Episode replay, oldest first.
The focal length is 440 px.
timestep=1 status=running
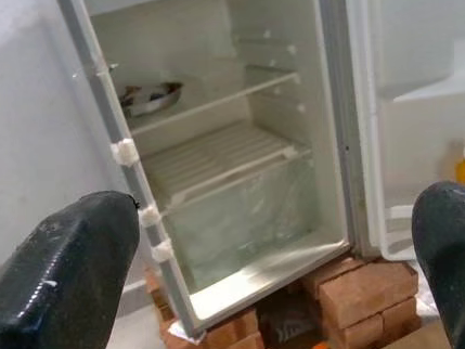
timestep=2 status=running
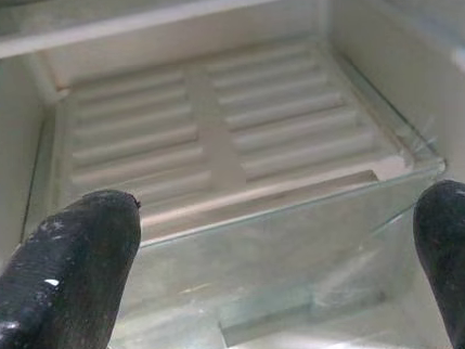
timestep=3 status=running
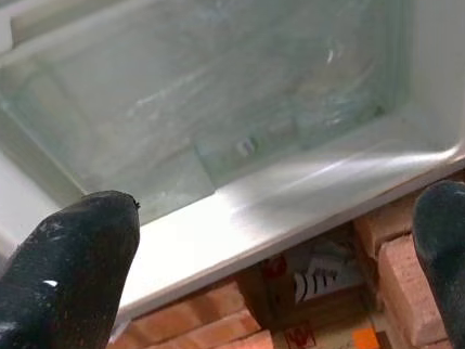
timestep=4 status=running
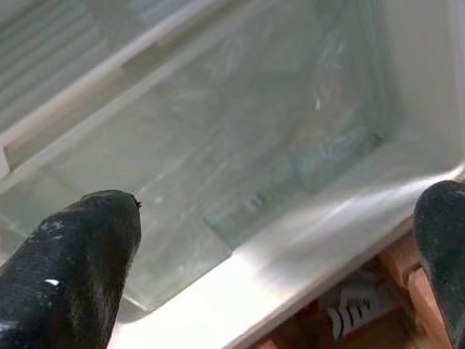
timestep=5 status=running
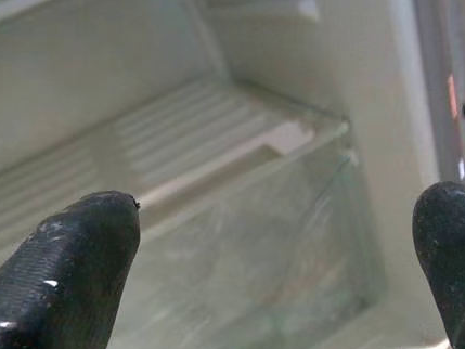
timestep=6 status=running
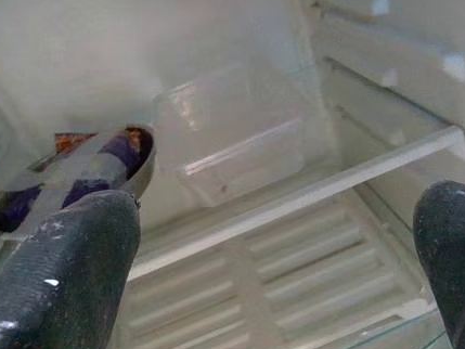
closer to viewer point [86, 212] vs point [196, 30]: point [86, 212]
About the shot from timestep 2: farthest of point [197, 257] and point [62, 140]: point [62, 140]
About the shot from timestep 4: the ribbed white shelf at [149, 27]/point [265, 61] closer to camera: the ribbed white shelf at [149, 27]
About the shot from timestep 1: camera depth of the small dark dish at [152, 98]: 34.7 inches
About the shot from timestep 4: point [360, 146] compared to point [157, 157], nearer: point [157, 157]
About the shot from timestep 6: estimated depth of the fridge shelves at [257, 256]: 19.2 inches
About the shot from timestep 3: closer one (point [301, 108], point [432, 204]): point [432, 204]
